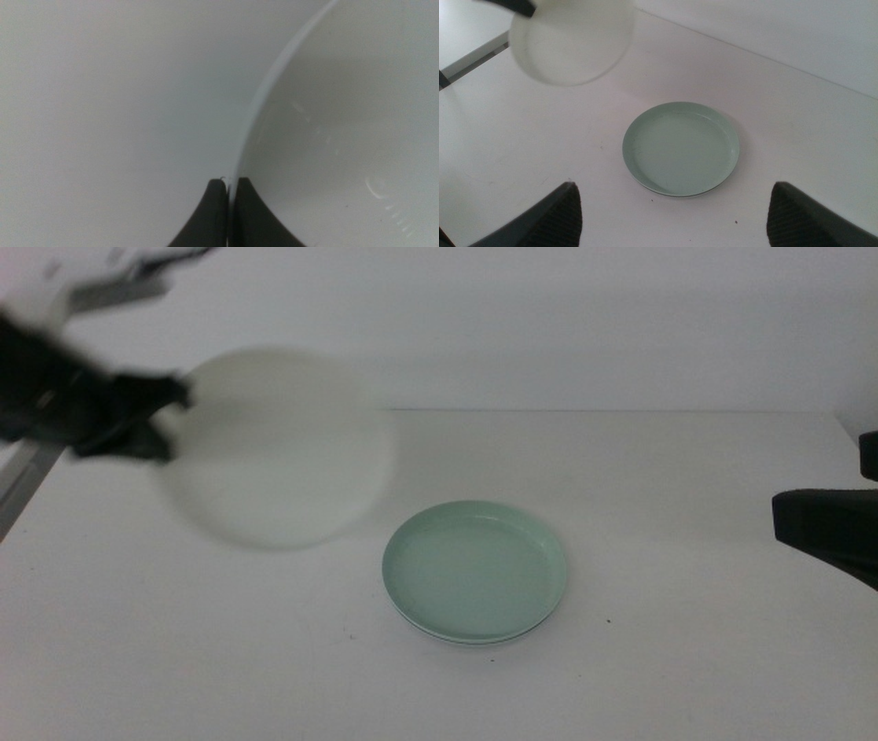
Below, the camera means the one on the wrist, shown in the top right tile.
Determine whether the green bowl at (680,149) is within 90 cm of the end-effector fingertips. Yes
